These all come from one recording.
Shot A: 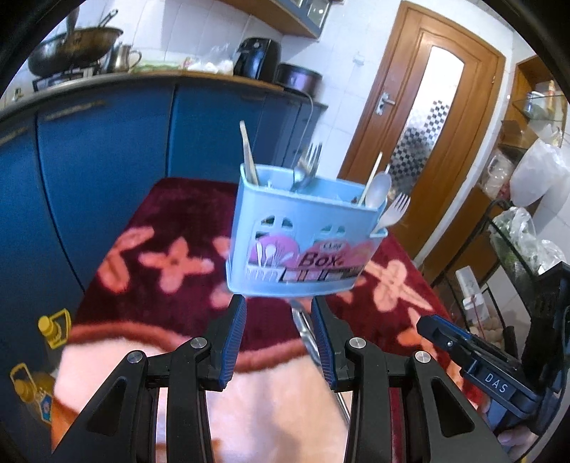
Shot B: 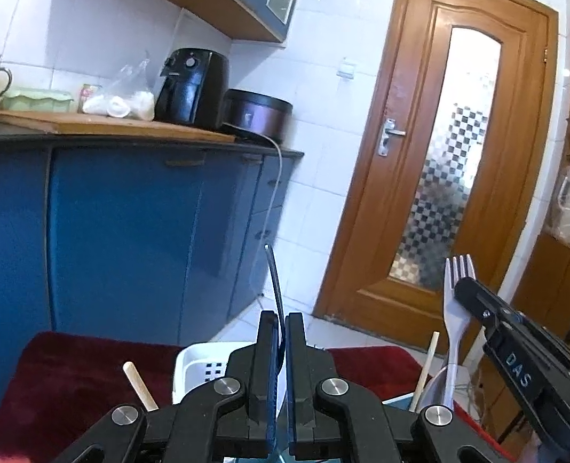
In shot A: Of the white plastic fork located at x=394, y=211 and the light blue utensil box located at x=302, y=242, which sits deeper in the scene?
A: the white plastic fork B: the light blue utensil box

A

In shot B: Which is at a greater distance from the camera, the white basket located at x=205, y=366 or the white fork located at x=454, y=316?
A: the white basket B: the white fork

A

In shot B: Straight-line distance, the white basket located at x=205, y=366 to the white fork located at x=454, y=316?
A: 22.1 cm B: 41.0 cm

A

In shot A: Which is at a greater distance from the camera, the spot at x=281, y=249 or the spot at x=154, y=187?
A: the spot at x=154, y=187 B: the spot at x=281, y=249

A

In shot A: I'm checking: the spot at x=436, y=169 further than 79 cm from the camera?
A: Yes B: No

A

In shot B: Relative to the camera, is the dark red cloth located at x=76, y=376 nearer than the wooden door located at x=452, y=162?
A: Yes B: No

A

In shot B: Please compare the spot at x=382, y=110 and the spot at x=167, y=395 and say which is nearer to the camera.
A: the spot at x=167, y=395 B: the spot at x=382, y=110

A

